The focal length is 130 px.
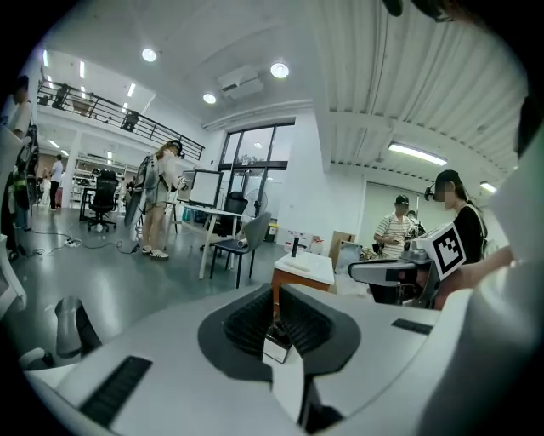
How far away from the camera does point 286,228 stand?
3805 mm

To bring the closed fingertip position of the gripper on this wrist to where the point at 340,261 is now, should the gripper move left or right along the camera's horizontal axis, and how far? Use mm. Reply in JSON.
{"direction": "right", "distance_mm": 1544}

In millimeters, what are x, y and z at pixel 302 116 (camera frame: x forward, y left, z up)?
(3783, -990, 3634)

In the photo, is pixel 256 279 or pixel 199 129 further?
pixel 199 129

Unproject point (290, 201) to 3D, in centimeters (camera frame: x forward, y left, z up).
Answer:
(380.8, -48.5, 53.5)

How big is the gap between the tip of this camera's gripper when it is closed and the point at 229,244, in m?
1.277

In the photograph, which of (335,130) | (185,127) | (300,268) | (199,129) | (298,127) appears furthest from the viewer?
(199,129)

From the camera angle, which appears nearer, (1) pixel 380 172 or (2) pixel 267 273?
(2) pixel 267 273

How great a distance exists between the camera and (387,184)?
2797mm

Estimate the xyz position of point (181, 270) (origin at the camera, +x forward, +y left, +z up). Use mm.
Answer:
(1248, 1071, -592)

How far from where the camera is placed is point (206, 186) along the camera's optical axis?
1.472 metres

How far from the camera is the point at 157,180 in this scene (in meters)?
1.163

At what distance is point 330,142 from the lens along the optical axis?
2.118 metres

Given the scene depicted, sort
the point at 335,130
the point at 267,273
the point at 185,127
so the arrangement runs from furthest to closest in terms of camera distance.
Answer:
the point at 185,127 → the point at 335,130 → the point at 267,273

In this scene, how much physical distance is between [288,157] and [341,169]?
6.007ft

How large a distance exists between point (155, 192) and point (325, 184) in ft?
12.173

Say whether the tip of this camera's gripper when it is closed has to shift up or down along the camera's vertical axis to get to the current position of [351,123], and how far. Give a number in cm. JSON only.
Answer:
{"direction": "up", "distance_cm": 153.0}

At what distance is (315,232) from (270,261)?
5.931 feet

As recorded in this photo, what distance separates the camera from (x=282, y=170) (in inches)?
167.71

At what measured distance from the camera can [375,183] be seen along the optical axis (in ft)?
9.754

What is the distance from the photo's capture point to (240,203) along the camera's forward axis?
2354 mm

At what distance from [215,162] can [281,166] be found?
315.8 centimetres

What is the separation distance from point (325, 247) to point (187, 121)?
768.9 cm

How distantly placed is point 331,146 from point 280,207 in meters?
2.173

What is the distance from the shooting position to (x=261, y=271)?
1.780 m

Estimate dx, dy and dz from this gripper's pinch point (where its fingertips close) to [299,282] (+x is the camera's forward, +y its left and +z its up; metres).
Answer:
(0.689, -0.162, -0.366)

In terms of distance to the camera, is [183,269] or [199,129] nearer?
[183,269]
